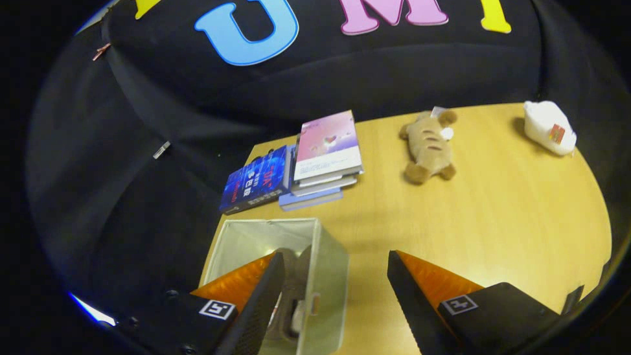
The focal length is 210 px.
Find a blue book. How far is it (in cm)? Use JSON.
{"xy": [292, 202], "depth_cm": 53.4}
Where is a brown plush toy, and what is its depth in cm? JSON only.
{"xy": [430, 150], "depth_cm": 46.1}
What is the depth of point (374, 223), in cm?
45.5
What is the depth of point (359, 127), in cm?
72.7
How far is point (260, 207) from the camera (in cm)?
59.9
